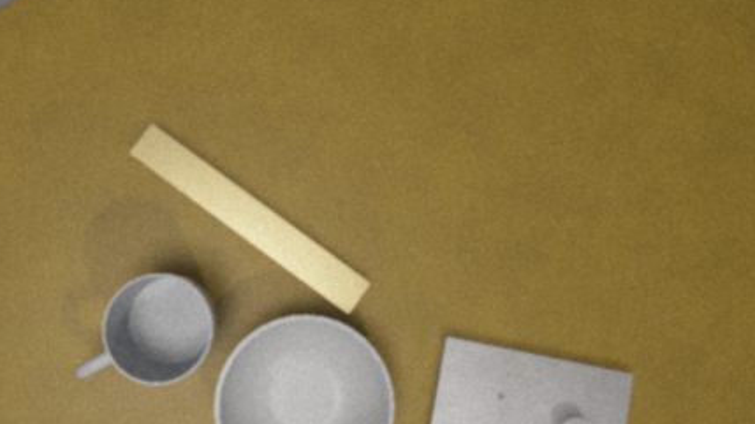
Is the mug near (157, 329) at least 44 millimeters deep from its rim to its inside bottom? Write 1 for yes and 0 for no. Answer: 1
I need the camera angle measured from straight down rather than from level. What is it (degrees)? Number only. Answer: 8
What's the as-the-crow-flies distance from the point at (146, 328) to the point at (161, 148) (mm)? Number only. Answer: 139
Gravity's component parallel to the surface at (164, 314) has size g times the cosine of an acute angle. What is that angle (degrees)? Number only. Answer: 90
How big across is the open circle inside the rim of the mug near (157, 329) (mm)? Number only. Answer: 72
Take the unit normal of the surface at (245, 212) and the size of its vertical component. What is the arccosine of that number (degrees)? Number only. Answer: 0
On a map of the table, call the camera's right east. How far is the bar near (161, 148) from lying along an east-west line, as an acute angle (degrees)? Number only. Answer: 36
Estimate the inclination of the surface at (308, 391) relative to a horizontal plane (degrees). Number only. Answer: 0
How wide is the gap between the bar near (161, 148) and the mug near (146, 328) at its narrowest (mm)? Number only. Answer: 50
